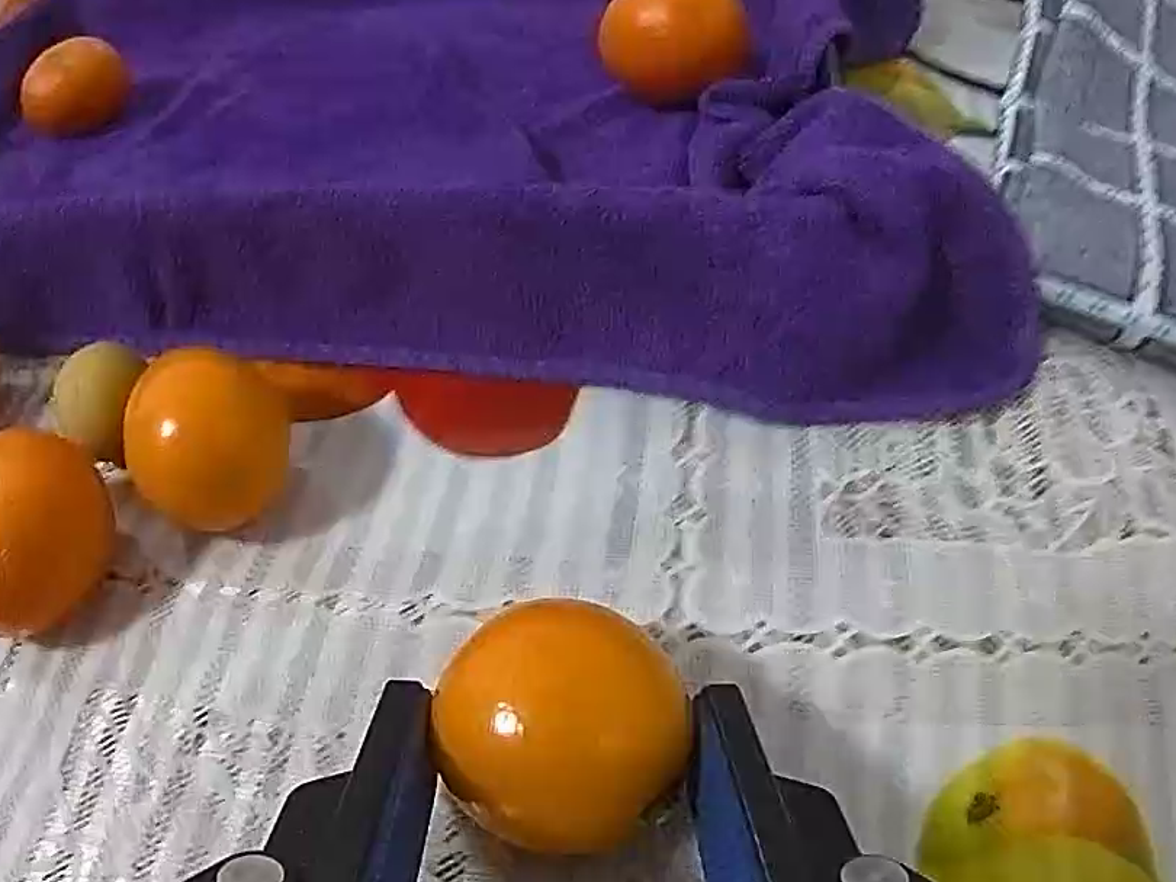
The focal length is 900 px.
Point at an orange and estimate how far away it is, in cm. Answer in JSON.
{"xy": [556, 714], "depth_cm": 10.4}
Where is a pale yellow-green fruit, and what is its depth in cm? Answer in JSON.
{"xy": [96, 379], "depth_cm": 16.4}
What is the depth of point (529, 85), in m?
0.25
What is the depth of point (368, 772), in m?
0.09
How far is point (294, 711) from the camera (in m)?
0.14
